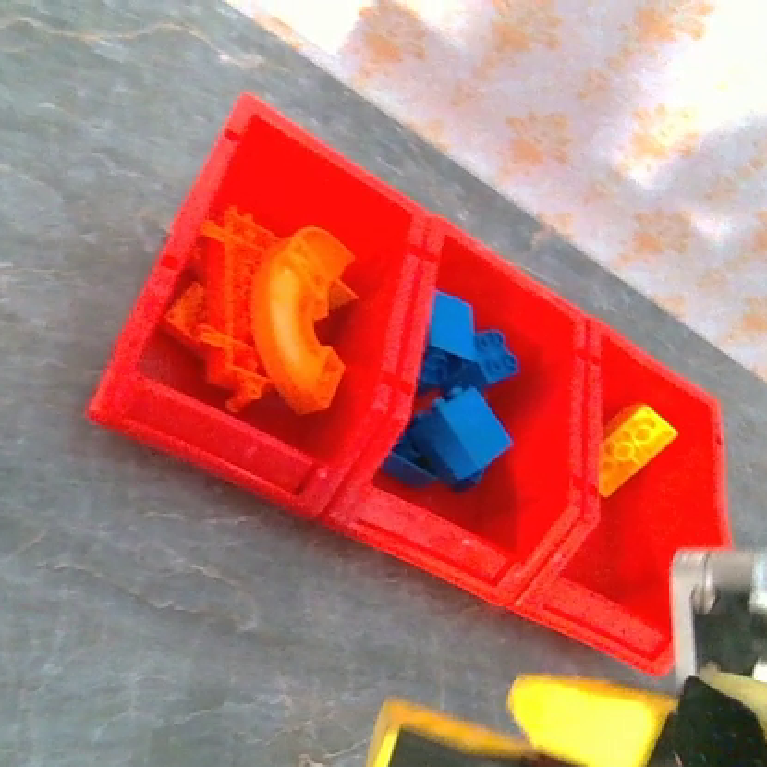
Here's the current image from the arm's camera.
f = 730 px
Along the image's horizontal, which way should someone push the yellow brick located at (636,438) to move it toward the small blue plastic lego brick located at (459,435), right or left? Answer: left
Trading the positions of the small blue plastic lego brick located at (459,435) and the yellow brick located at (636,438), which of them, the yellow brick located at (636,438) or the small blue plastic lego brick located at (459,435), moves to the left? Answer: the yellow brick
